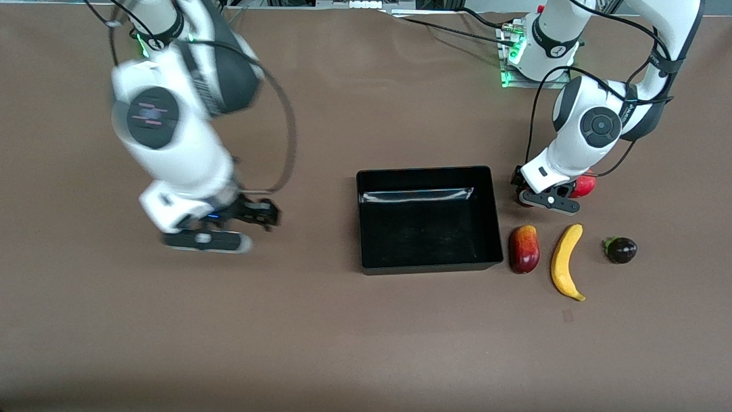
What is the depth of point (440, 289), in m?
1.06
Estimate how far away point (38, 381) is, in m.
1.00
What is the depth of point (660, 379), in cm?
100.0
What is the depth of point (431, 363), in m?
1.01
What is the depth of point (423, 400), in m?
0.99
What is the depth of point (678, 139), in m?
1.20
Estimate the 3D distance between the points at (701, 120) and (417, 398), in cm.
109.3
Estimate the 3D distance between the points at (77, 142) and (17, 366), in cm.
58.1
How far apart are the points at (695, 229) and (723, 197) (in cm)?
12.7
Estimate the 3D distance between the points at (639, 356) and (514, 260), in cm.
35.2
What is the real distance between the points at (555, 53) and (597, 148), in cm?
53.8
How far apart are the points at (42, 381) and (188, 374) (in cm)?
33.0
